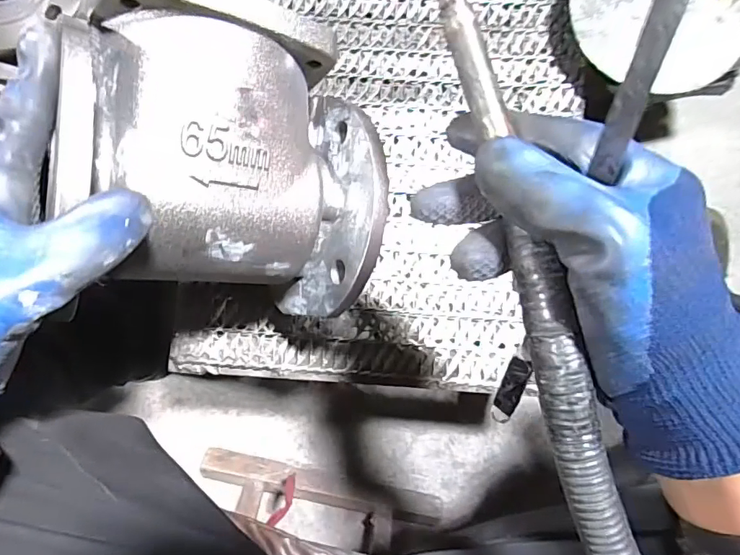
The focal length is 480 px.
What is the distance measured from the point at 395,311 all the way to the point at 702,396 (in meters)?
0.307

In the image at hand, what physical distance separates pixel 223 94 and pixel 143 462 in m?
0.271

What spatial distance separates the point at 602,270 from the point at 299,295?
0.843ft

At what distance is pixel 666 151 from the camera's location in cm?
72.8

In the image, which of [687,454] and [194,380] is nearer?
[687,454]

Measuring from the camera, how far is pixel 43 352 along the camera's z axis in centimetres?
38.8

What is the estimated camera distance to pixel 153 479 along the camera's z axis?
34.0cm

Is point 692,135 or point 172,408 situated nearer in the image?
point 172,408

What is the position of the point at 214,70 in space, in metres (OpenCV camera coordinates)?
(-0.094, -0.124, 0.280)

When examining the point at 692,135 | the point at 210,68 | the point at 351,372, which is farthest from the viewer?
the point at 692,135

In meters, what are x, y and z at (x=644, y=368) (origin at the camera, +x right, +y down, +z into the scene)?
(0.101, 0.034, 0.186)

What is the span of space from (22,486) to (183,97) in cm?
24.3

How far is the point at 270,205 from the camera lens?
305 millimetres

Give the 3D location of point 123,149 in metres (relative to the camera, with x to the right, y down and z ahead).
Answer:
(-0.137, -0.071, 0.254)

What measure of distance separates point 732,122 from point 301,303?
0.715 metres

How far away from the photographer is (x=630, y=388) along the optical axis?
0.197 meters

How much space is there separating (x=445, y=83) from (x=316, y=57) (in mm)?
226

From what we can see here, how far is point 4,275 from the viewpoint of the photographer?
0.622ft

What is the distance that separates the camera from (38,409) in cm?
38.9

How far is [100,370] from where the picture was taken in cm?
47.9

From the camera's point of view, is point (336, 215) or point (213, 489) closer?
point (336, 215)

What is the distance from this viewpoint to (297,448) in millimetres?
647

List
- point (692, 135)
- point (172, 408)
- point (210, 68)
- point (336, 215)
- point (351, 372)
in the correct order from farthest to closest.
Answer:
point (692, 135) > point (172, 408) > point (351, 372) > point (336, 215) > point (210, 68)
